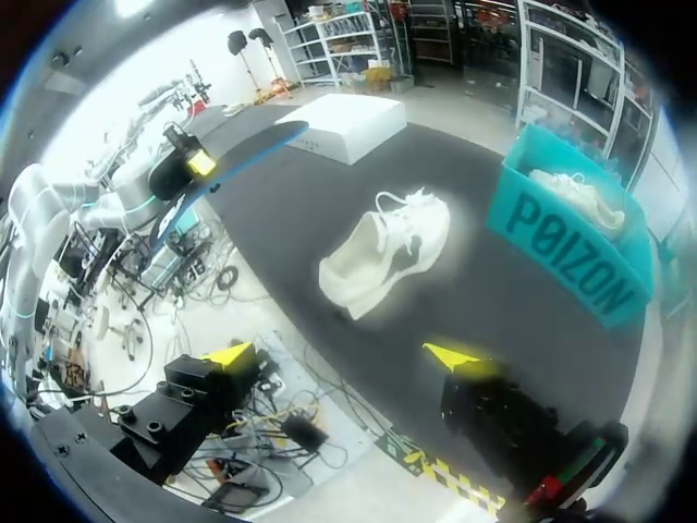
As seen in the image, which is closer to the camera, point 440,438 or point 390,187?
point 440,438

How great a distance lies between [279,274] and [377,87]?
3.414m

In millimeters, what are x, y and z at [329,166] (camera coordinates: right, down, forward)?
(-33, -286, 629)

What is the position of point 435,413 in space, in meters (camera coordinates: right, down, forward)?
(0.144, 0.227, 0.274)

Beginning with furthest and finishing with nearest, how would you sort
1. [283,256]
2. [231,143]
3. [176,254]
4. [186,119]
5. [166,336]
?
[186,119] > [176,254] > [166,336] > [231,143] > [283,256]

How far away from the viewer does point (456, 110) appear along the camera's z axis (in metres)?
2.087

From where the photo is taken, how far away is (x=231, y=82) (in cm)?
298.4

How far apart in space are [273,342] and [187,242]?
4.560 ft

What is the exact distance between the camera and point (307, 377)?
962 millimetres

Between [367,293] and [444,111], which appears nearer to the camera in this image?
[367,293]

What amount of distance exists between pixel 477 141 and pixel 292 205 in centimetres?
213.4

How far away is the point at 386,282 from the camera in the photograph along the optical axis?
364 mm

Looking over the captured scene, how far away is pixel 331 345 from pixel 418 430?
20.5 cm

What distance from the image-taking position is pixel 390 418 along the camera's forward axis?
28.9cm

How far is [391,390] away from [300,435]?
794 millimetres

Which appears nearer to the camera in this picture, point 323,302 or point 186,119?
point 323,302

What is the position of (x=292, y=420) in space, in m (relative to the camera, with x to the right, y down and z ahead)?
(-0.217, 0.702, 0.848)

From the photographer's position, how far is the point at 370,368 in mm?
337

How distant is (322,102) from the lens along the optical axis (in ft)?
2.335

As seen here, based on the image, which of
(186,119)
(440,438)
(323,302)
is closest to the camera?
(440,438)

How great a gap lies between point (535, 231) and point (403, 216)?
25.6 cm

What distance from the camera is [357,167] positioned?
1.951 feet

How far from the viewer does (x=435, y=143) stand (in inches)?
22.98
